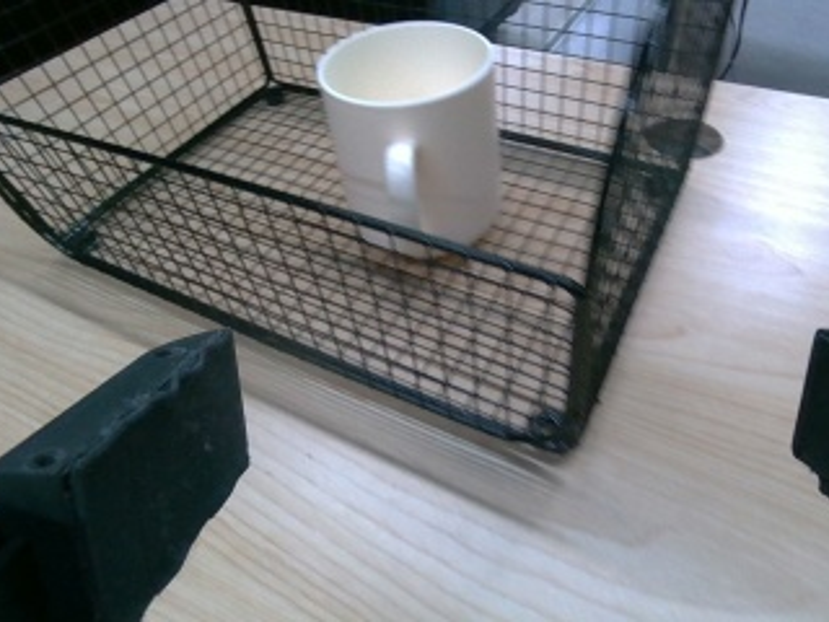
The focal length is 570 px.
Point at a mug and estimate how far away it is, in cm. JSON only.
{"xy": [415, 123], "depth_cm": 23.4}
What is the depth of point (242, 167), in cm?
37.6
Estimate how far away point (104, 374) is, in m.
0.27
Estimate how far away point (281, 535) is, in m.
0.22
